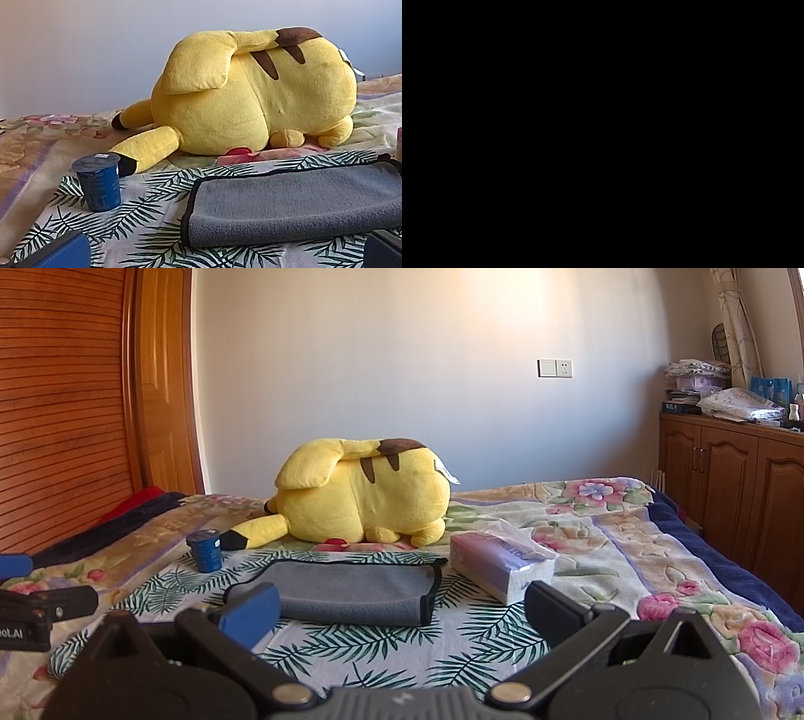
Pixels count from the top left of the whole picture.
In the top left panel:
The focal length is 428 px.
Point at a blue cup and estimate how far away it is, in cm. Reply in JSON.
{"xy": [98, 182], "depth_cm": 53.6}
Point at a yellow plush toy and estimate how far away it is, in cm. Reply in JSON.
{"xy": [255, 100], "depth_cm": 74.0}
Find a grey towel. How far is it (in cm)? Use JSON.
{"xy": [306, 203], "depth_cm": 50.8}
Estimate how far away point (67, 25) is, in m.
1.67
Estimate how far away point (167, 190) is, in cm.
59.7
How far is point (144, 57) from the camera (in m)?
1.72
